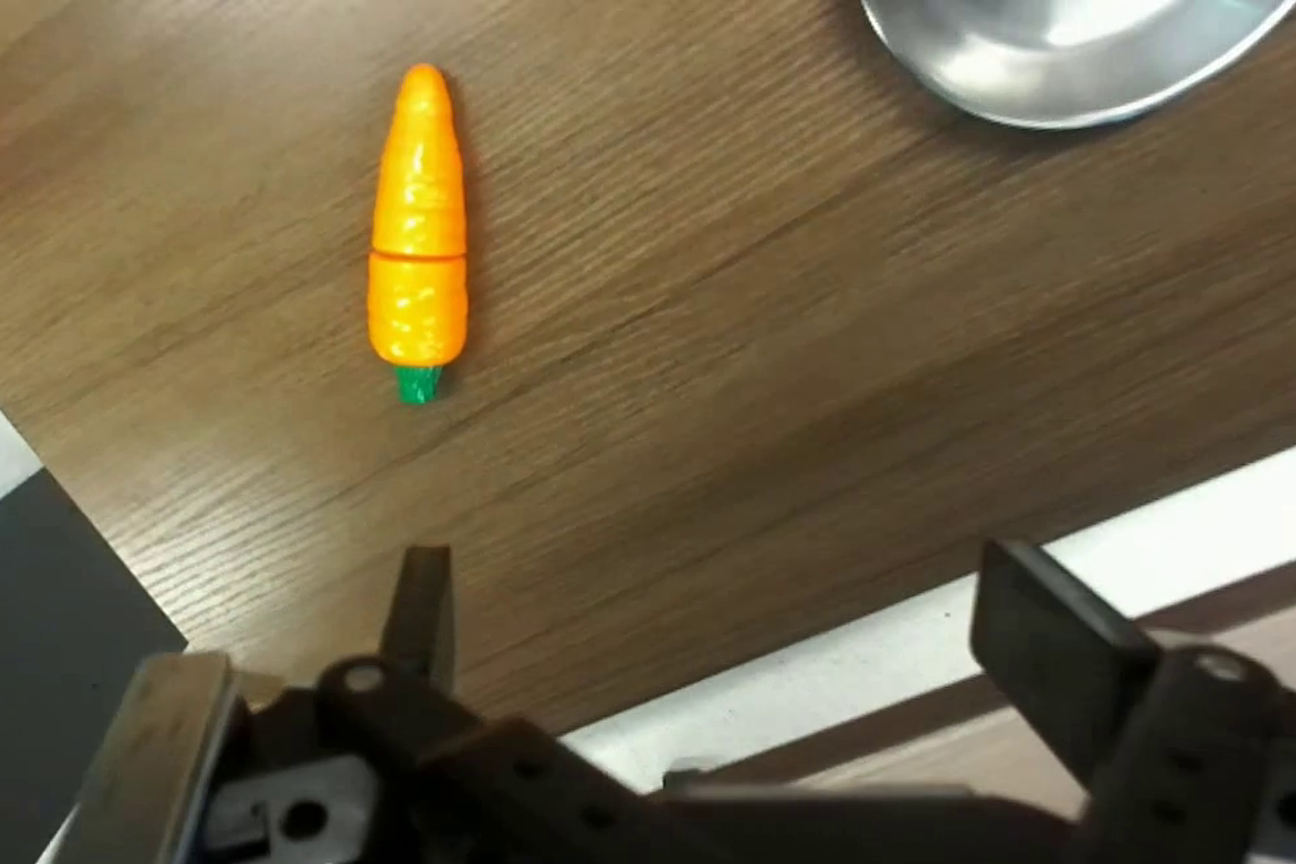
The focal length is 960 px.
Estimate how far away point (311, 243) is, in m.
0.35
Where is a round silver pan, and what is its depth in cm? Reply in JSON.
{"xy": [1045, 63], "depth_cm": 29.5}
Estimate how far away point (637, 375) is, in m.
0.36
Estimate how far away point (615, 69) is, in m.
0.32
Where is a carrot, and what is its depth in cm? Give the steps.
Position in the image: (419, 247)
Opposite edges: (418, 65), (418, 403)
Size in pixels = 403 - 65 = 338 px
Actual size ≈ 11.2 cm
Depth = focal length × actual size / size in pixels = 960 × 11.2 / 338 = 31.8 cm
